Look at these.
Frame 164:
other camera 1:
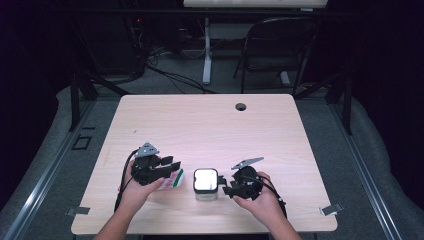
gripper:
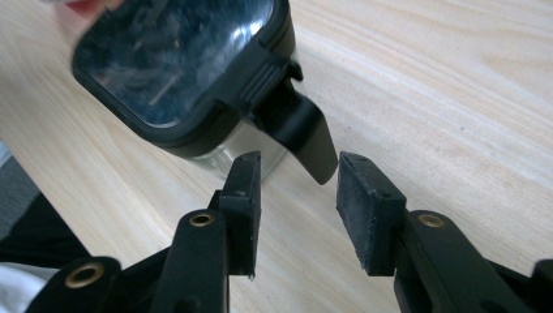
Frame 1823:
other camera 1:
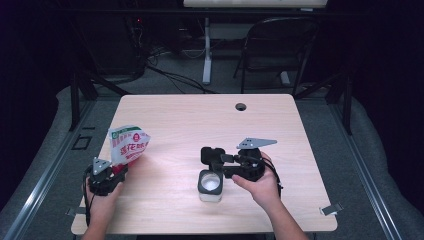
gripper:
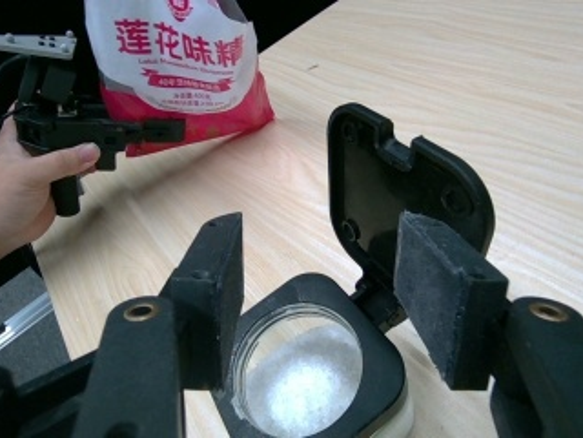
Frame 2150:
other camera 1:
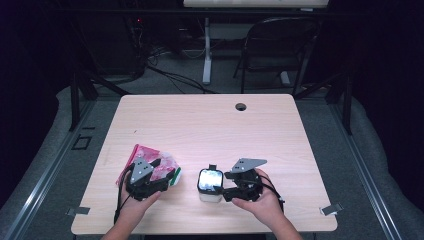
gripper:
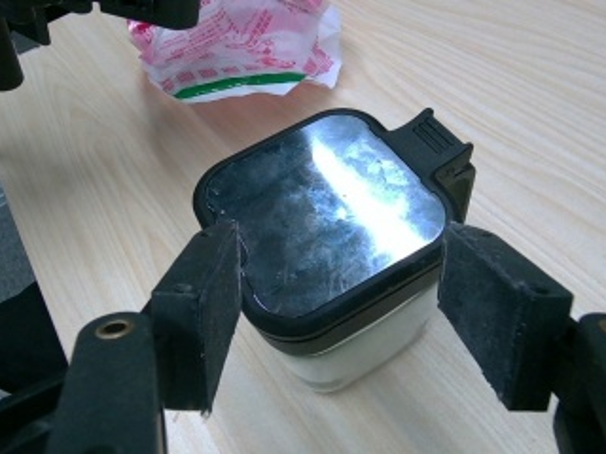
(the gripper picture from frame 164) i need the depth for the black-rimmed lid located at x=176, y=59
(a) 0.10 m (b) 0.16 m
a
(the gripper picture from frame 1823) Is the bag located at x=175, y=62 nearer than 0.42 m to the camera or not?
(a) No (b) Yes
b
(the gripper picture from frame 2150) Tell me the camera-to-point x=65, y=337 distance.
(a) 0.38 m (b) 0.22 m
b
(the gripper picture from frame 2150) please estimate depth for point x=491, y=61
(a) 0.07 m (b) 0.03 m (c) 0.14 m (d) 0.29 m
d
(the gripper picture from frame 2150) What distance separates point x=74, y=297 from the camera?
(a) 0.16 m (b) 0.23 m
b
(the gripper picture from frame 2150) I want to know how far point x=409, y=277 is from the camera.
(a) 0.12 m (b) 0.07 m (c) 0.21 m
a
